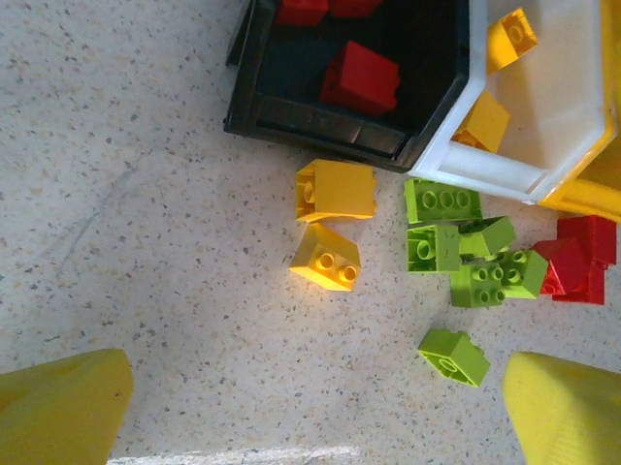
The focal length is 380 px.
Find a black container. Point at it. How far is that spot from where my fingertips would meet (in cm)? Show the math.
Where the fingertips would meet: at (315, 370), depth ~ 9.3 cm
Black container: at (421, 34), depth ~ 23.6 cm
Forward = object depth - fingertip depth = 23.6 - 9.3 = 14.3 cm
Right of the fingertips ~ 6.9 cm
Down from the fingertips ~ -15.9 cm
Total distance = sqrt(forward**2 + right**2 + down**2) = sqrt(14.3**2 + 6.9**2 + (-15.9)**2) = 22.5 cm
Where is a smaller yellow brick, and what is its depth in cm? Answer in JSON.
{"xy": [326, 259], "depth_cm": 21.1}
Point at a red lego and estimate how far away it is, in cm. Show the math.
Location: (361, 82)
Edge pixels: (328, 68), (396, 88)
Size in pixels = sqrt((396 - 328)**2 + (88 - 68)**2) = 71 px
Physical size ~ 4.6 cm
Depth = focal length * physical size / size in pixels = 380 * 4.6 / 71 = 24.6 cm
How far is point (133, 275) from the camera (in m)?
0.20
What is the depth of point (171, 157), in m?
0.21
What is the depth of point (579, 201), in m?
0.30
